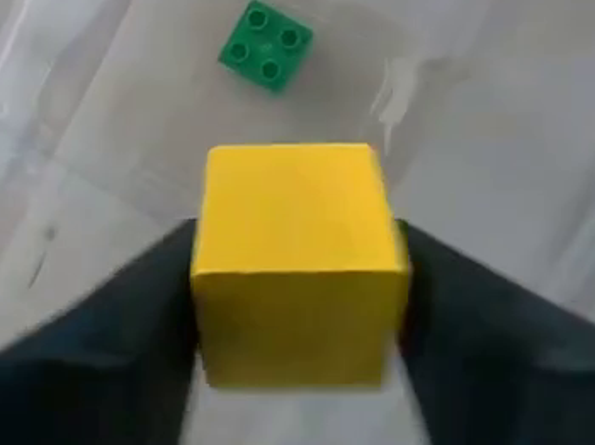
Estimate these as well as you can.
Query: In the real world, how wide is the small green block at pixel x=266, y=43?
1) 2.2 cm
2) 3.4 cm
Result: 2
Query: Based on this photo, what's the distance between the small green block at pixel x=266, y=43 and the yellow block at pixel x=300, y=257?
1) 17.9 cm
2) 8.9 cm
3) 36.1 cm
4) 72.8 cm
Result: 1
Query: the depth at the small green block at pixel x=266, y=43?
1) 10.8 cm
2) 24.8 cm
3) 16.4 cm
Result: 2
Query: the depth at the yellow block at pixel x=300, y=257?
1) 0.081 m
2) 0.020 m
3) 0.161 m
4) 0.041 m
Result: 1
